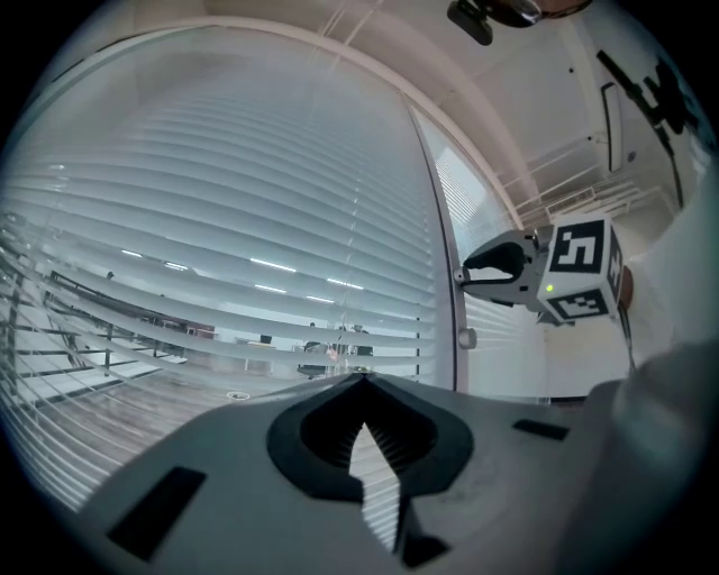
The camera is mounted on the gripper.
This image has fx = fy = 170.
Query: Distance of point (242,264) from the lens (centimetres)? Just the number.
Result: 13.1
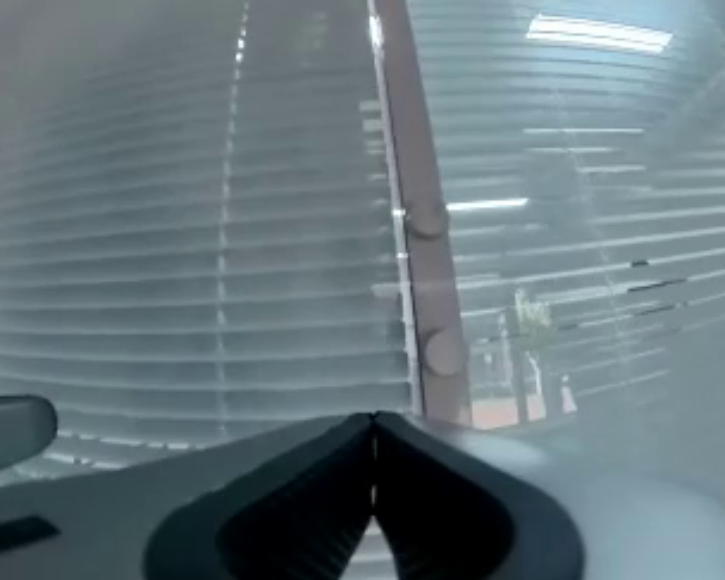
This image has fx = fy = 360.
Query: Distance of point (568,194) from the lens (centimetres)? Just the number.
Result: 27.1
